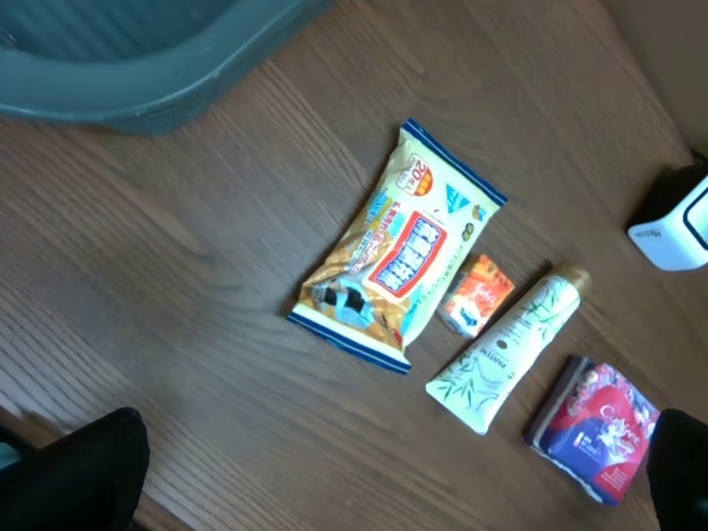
Prompt: Which side would I find the snack bag at [373, 292] on relative to my fingers, left or right?
A. right
B. left
Response: B.

Prompt: Tell the distance of the fingers tips to the orange packet at [481, 288].
A. 16.2 inches
B. 9.1 inches
C. 28.9 inches
D. 51.5 inches
Response: A.

Prompt: how far in front of the tool tip is the snack bag at [373, 292], along the approach
A. 24.5 inches
B. 13.1 inches
C. 7.0 inches
Response: B.

